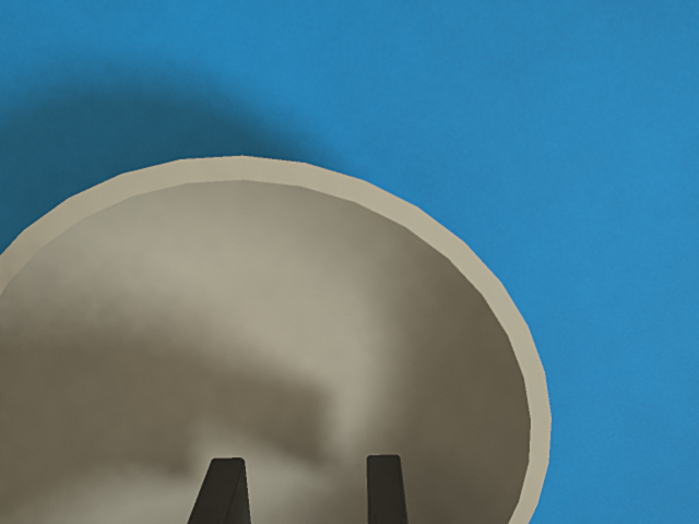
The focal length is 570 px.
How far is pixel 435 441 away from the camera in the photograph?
0.102 metres

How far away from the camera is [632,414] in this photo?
0.113 meters

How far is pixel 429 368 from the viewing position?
0.100m

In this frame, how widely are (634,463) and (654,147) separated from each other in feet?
0.210

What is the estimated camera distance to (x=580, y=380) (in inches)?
4.33

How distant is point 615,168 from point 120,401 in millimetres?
97

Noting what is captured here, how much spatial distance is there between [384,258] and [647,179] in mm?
49

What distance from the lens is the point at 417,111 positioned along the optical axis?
0.094 meters

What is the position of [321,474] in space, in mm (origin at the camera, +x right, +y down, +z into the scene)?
(-5, 42, 111)

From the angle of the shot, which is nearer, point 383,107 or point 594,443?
point 383,107

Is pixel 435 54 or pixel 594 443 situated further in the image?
pixel 594 443

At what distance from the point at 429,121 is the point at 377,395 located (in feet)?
0.165

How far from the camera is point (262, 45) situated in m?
0.091

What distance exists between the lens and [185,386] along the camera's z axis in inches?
4.14

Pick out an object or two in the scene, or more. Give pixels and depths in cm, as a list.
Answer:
- bowl [260, 354]: 10.3 cm

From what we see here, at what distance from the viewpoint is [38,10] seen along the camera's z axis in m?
0.089

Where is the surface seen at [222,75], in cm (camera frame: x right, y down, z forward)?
(-2.1, -3.0, 9.2)
